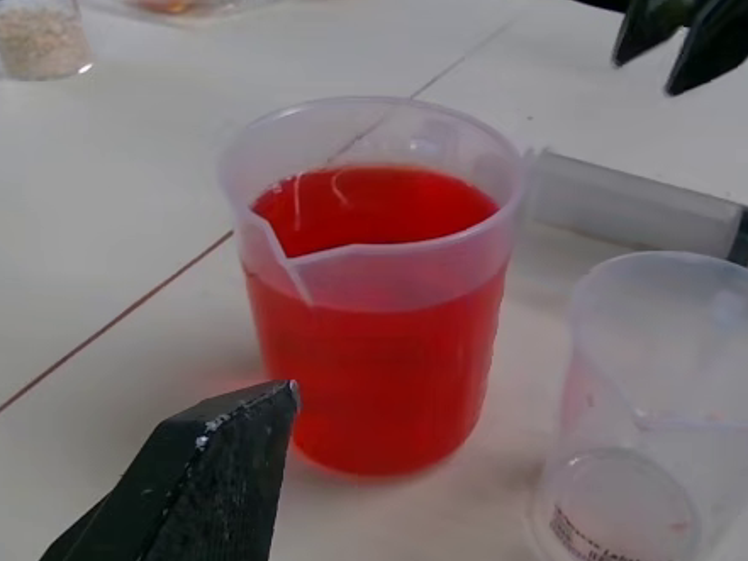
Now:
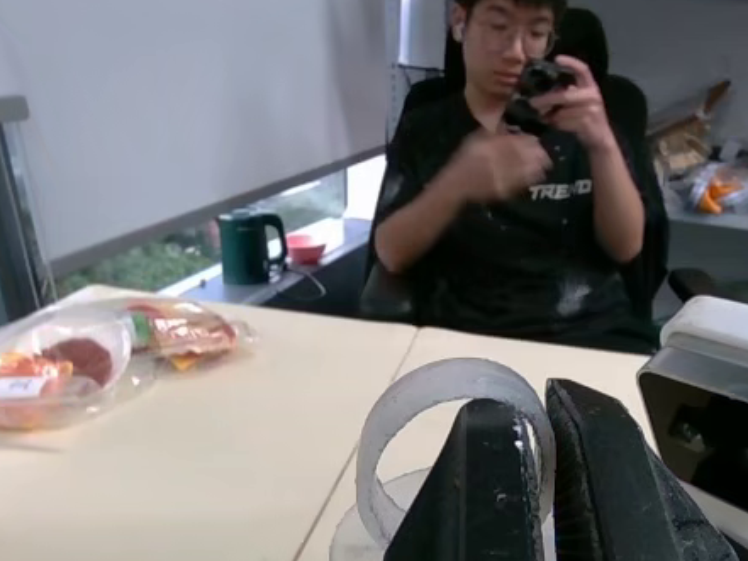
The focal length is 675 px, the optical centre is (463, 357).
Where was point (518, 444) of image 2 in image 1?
on the gripper
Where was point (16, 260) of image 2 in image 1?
out of view
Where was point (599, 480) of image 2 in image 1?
on the gripper
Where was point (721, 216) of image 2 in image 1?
out of view
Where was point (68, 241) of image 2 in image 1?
out of view
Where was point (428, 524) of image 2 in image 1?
on the gripper
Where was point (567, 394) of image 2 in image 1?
on the gripper
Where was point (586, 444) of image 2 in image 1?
on the gripper
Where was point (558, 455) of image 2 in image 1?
on the gripper
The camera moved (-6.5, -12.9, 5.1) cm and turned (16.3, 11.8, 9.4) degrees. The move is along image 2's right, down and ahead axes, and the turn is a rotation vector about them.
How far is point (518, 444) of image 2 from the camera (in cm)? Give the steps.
Same point in image 1: it moves with the camera, so can't triangulate
Estimated depth ≈ 7.6 cm
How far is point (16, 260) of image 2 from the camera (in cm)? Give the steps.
Same point in image 1: out of view, so can't triangulate
Estimated depth ≈ 88.0 cm
